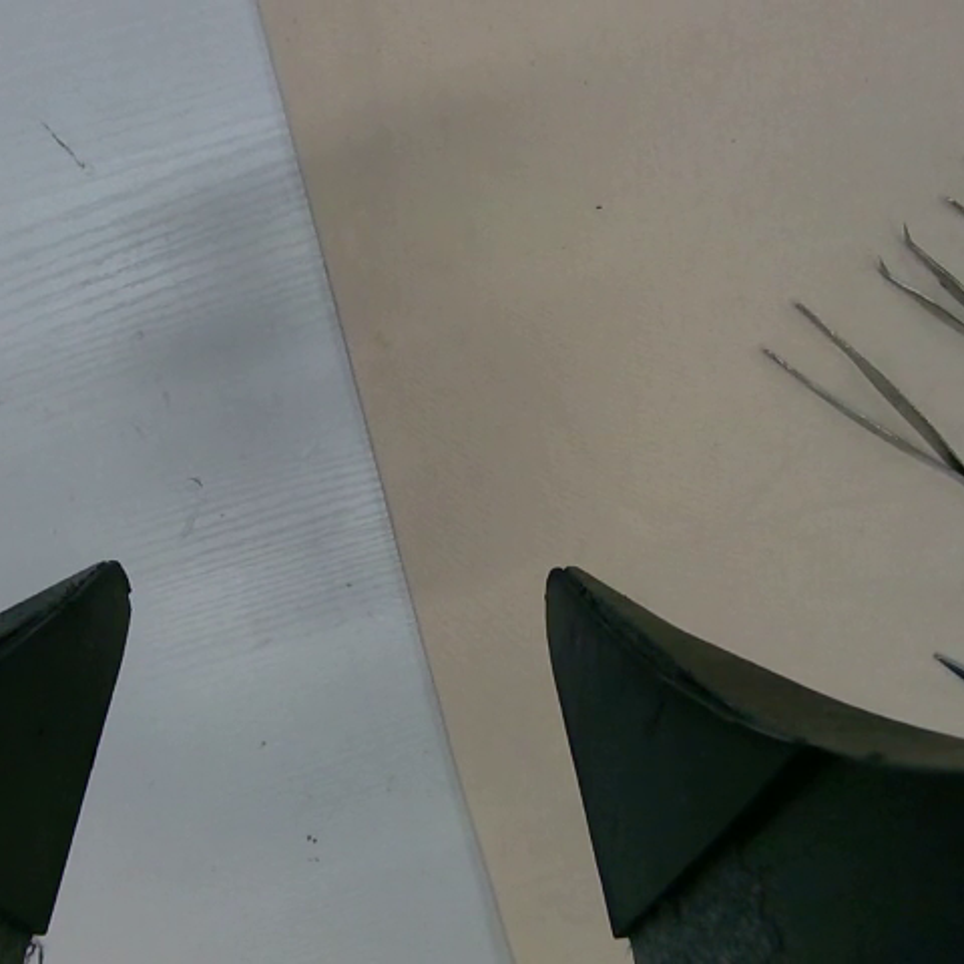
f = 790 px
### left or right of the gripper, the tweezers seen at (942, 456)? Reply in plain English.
The lateral correction needed for the tweezers seen at (942, 456) is to the right.

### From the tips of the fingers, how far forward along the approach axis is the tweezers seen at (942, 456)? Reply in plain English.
The forward offset of the tweezers seen at (942, 456) from the gripper's fingertips along the tool axis is 0.137 m.

